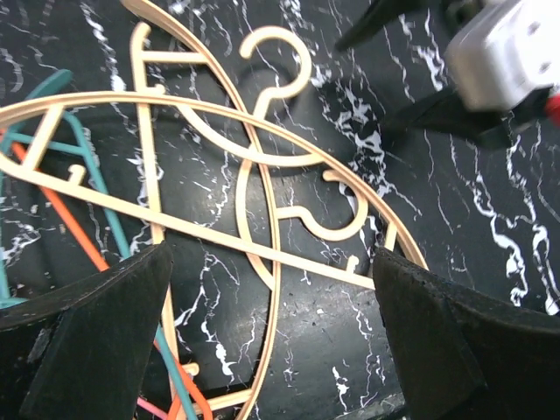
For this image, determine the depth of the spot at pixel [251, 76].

33.3 cm

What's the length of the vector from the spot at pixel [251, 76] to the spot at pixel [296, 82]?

5.1 cm

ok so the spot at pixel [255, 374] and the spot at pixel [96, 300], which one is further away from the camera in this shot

the spot at pixel [255, 374]

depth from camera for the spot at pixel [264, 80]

33.5 cm

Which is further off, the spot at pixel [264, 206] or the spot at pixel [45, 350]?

the spot at pixel [264, 206]

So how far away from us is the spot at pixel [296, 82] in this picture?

30.8 cm

